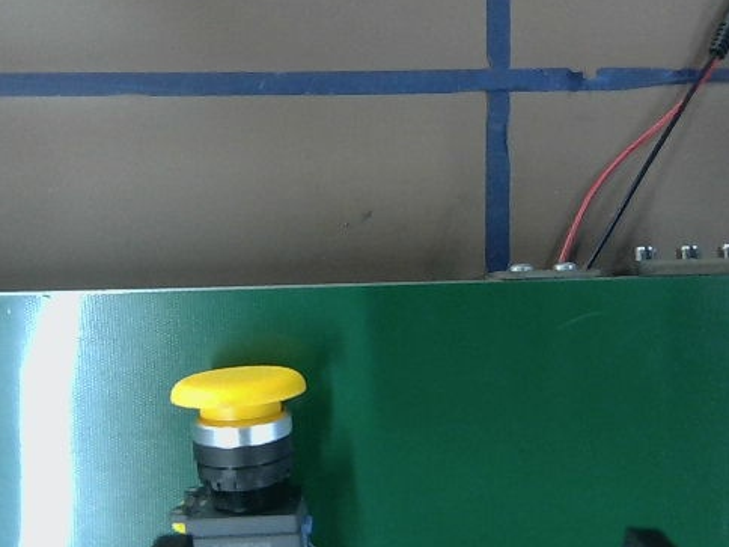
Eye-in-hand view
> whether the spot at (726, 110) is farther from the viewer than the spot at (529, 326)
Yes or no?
yes
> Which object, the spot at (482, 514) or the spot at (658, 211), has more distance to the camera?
the spot at (658, 211)
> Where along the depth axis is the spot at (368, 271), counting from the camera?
roughly 0.296 m
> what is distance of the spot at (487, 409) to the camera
roughly 0.227 m
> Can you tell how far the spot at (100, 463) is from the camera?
roughly 0.225 m
